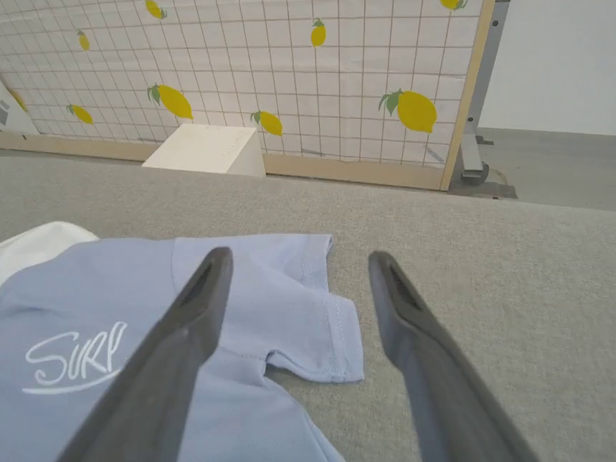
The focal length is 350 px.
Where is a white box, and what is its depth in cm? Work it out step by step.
Position in the image: (214, 149)
Edge pixels: (161, 144), (261, 152)
Size in the image = √((261 - 161)² + (152 - 144)²) = 100 px
Physical size ≈ 24.9 cm
Distance = focal length × physical size / size in the image = 350 × 24.9 / 100 = 87.2 cm
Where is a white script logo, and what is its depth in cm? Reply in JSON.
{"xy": [74, 366], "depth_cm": 19.9}
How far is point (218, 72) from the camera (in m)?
0.82
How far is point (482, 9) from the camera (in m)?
0.59
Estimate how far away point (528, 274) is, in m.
0.25
